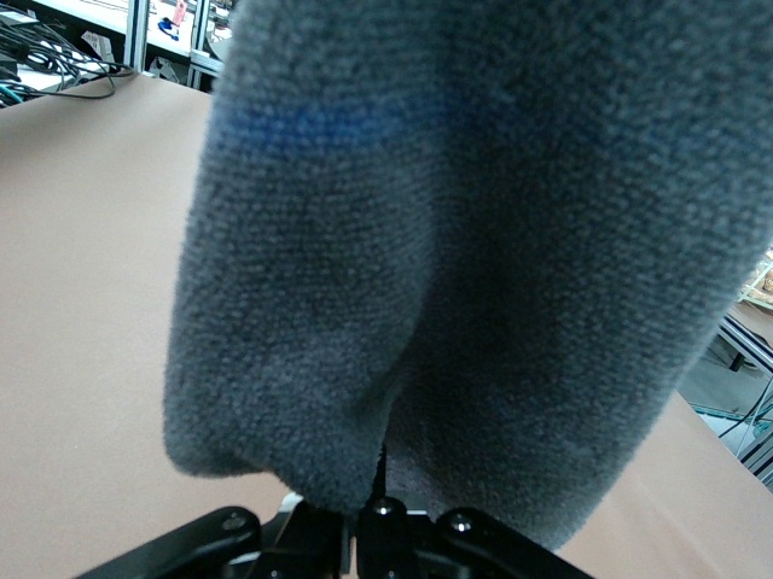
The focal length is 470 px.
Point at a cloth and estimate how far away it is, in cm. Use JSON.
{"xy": [459, 267], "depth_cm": 10.5}
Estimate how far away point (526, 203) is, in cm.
8.9
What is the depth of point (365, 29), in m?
0.068
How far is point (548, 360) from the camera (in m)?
0.103
